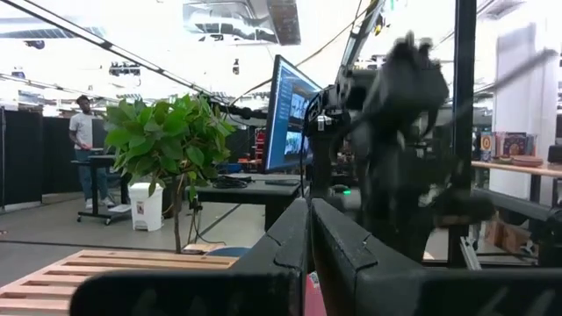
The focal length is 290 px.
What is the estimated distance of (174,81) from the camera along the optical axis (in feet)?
16.289

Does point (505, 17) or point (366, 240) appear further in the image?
point (505, 17)

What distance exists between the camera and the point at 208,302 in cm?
3.6

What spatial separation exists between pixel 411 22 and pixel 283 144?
11.672ft

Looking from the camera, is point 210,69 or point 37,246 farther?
point 210,69

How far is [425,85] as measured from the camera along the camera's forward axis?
250mm

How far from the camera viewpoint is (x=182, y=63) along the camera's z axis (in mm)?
4880

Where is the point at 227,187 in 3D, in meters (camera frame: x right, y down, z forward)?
(-0.246, 0.117, 1.265)

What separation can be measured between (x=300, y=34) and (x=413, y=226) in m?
4.212

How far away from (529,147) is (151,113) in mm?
3703

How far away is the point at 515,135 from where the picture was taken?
2.969 meters

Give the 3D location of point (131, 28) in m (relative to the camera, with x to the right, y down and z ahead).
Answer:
(-2.180, -1.902, 4.041)

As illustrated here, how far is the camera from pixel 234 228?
361.8 cm

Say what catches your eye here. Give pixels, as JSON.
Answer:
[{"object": "person", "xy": [84, 132]}]

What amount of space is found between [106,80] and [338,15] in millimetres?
4083

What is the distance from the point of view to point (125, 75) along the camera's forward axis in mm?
4945

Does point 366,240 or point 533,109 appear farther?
point 533,109

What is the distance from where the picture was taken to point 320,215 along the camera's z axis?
0.289 feet
